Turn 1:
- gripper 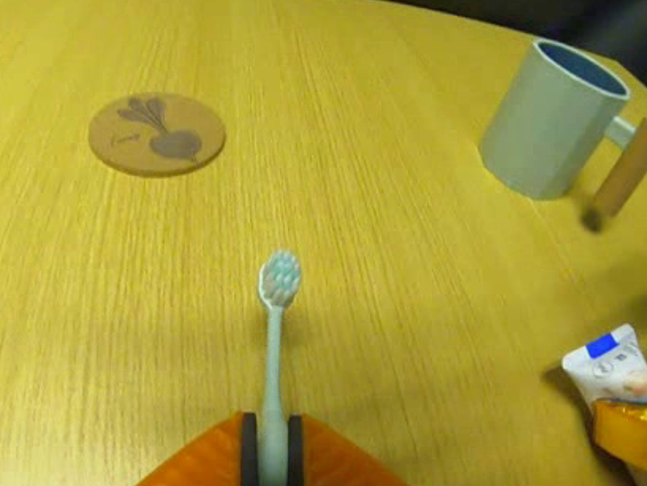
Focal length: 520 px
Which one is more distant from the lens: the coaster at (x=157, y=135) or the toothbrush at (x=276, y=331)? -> coaster
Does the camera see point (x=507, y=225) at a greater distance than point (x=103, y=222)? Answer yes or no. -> yes
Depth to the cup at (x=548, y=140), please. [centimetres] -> 28.2
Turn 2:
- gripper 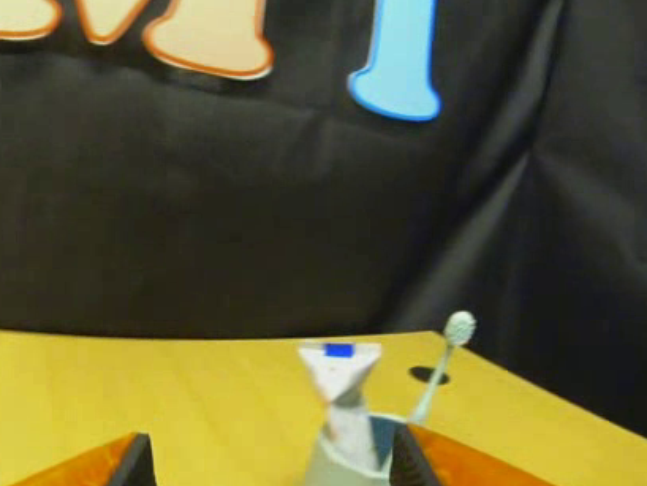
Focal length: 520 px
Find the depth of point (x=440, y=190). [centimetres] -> 68.4
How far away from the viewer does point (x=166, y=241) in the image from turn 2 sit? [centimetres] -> 49.5
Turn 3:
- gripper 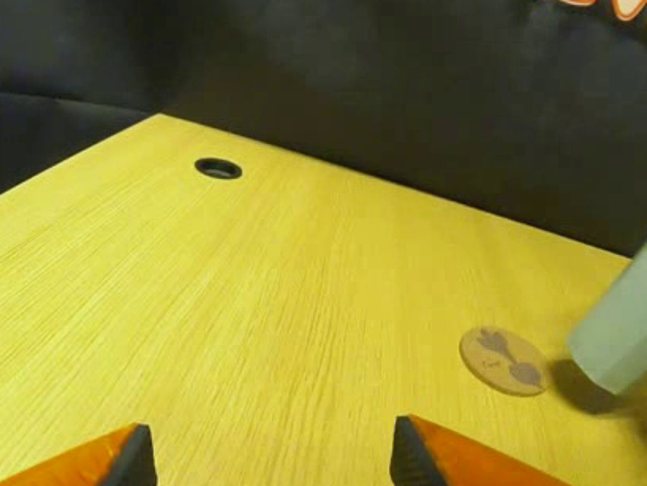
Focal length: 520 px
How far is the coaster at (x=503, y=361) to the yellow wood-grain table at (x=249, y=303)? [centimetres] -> 18.9
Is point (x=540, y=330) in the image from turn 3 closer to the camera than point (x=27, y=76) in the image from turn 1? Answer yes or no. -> no
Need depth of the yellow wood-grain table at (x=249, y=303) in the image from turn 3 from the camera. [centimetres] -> 32.9
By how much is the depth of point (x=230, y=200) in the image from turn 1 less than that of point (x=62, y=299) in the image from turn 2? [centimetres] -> 20.4
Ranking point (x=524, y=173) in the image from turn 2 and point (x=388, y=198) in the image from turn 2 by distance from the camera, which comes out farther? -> point (x=524, y=173) in the image from turn 2
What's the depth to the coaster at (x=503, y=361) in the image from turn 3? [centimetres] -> 34.4
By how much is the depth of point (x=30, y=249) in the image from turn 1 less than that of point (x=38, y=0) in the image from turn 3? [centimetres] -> 27.4
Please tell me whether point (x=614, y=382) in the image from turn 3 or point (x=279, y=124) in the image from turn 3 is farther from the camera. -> point (x=279, y=124) in the image from turn 3
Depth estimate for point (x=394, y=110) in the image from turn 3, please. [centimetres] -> 58.2
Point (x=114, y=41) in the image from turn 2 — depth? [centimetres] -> 40.8
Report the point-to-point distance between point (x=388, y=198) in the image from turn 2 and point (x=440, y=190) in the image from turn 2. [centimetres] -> 9.6
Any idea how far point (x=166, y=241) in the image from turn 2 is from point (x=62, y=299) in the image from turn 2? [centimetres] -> 12.7
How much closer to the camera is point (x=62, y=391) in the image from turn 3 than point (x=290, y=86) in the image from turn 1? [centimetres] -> 13.2
